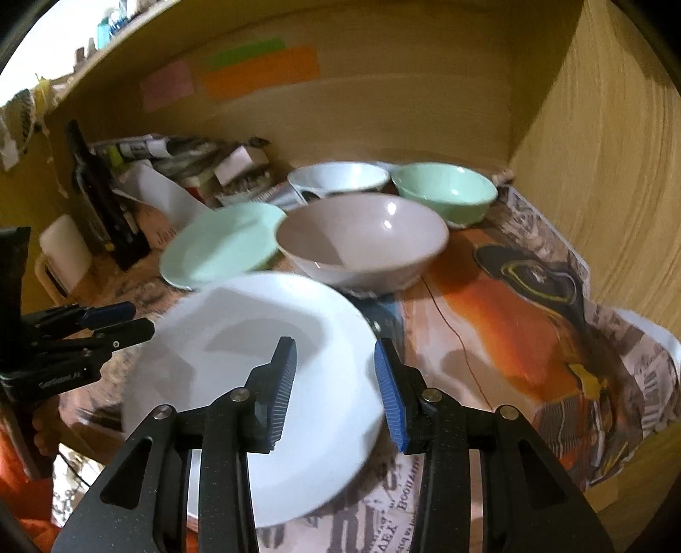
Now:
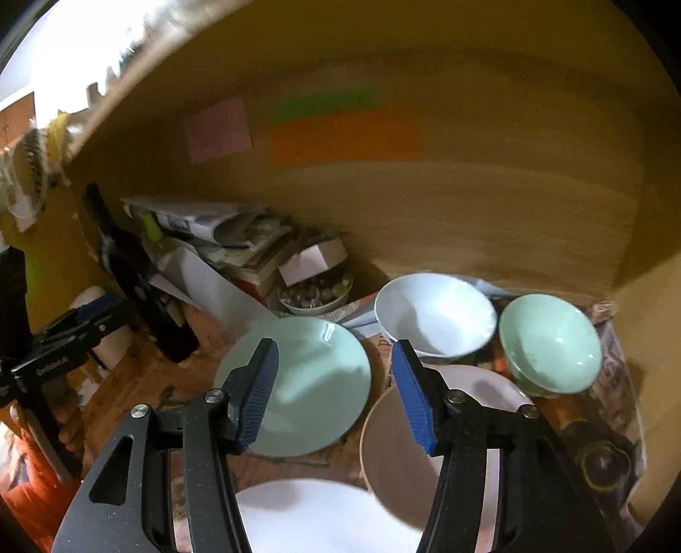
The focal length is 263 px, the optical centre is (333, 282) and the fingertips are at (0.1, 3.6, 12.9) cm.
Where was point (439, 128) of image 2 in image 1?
[330, 55]
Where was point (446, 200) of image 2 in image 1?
[338, 103]
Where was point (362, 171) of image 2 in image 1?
[275, 93]
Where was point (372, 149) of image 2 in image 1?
[282, 77]
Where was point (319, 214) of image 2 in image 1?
[245, 132]
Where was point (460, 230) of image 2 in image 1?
[351, 124]
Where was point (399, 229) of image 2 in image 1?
[304, 132]
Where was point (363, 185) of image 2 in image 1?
[276, 103]
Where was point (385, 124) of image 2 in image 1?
[290, 59]
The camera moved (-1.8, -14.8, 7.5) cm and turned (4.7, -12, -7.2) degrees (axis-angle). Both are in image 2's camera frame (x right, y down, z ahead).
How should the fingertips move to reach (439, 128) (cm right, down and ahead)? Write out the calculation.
Same point in image 1: (330, 55)
Lens distortion: too large to triangulate
Estimated depth ≈ 22.9 cm
Right of the camera ≈ 11.2 cm
Down from the camera ≈ -16.4 cm
Offset = (right, down, depth) − fingertips = (11.2, -16.4, 22.9) − (0.1, 3.6, 12.9) = (11.1, -20.0, 10.0) cm
If I closed now, would that point be between the fingertips? no
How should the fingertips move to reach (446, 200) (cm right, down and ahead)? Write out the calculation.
Same point in image 1: (338, 103)
Lens distortion: too large to triangulate
Estimated depth ≈ 27.6 cm
Right of the camera ≈ 13.1 cm
Down from the camera ≈ -9.5 cm
Offset = (right, down, depth) − fingertips = (13.1, -9.5, 27.6) − (0.1, 3.6, 12.9) = (13.0, -13.1, 14.7) cm
If I closed now, would that point be between the fingertips? no
